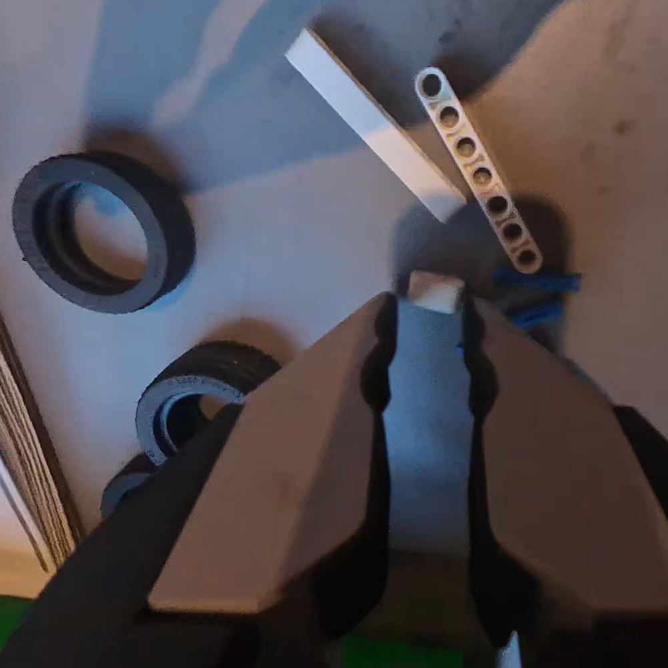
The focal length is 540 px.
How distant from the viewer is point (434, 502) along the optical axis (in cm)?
18.1

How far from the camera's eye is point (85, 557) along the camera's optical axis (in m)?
0.07

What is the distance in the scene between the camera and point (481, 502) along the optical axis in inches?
2.88

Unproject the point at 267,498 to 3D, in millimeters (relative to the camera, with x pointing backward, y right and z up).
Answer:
(-80, -8, -24)

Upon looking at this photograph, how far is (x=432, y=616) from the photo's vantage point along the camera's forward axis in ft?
0.67

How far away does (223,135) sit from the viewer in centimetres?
15.1

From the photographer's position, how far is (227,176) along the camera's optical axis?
0.16m

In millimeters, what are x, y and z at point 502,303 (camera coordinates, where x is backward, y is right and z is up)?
(-148, 51, 9)

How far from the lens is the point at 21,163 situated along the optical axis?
0.17 metres

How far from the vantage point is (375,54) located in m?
0.13

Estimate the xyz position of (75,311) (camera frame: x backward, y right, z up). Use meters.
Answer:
(-0.186, -0.075, 0.006)

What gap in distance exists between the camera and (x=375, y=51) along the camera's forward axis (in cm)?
13.3
